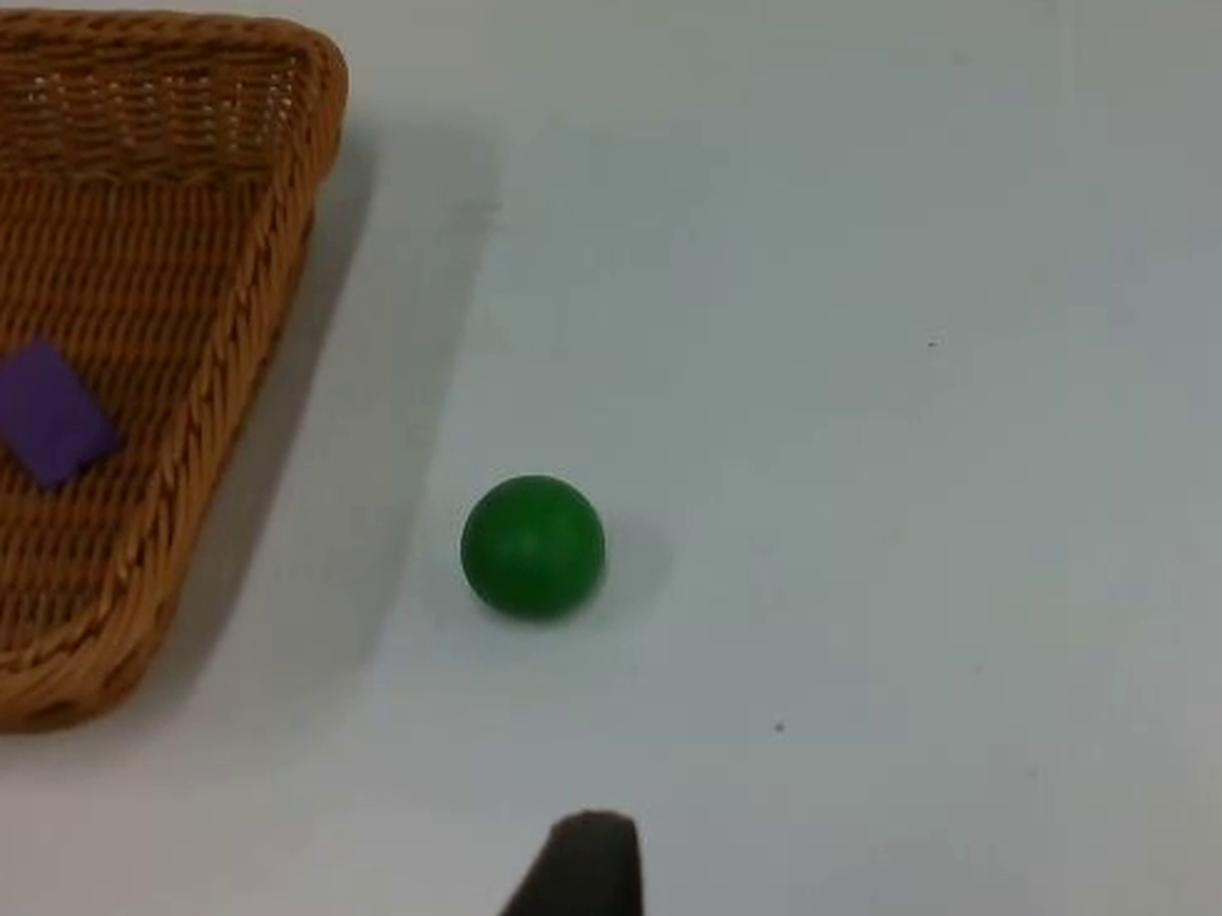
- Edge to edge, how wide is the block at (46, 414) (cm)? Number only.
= 3.0
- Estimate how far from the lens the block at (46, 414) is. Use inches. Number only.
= 19.2
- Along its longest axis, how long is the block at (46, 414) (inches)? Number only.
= 1.7
